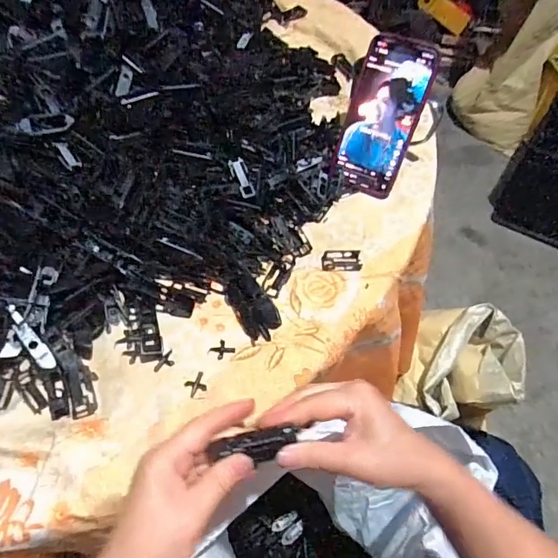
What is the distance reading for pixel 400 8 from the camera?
1733mm

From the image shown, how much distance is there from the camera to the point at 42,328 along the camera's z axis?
0.379 meters

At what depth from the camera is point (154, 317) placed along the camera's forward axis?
1.341ft

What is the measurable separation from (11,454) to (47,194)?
0.231 metres

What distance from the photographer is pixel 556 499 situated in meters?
1.020

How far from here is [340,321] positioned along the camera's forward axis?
42.0cm

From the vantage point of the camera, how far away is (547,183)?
1.414 metres

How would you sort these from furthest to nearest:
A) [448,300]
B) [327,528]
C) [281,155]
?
[448,300]
[327,528]
[281,155]

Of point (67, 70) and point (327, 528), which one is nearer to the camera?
point (67, 70)

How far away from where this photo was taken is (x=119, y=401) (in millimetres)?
371

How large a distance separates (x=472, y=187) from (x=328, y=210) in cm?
99.8

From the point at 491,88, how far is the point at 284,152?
3.838 feet

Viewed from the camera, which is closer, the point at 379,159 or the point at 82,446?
the point at 82,446

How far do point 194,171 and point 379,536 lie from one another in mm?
551

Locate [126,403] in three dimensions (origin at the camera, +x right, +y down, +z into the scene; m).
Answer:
(-0.126, 0.102, 0.371)

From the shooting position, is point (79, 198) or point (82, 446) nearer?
point (82, 446)

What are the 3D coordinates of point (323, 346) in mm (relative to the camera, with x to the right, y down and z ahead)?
(40, 61, 406)

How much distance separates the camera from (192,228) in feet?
1.430

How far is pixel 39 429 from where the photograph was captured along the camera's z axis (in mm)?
353

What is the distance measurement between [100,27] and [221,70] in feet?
0.458

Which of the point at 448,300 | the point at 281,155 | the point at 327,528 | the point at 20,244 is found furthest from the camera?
the point at 448,300

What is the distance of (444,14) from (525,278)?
1.099 m

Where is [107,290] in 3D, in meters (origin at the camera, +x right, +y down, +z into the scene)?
(-0.157, 0.010, 0.411)
